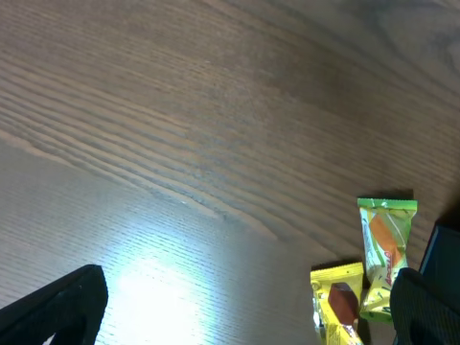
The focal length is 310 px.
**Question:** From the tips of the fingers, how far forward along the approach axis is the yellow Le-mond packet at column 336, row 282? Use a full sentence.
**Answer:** Ignoring sideways offset, the yellow Le-mond packet at column 336, row 282 is ahead of the fingertips along the gripper's axis by 162 mm.

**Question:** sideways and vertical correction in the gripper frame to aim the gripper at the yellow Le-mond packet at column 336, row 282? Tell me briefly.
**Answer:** You'd move 91 mm right and 164 mm down.

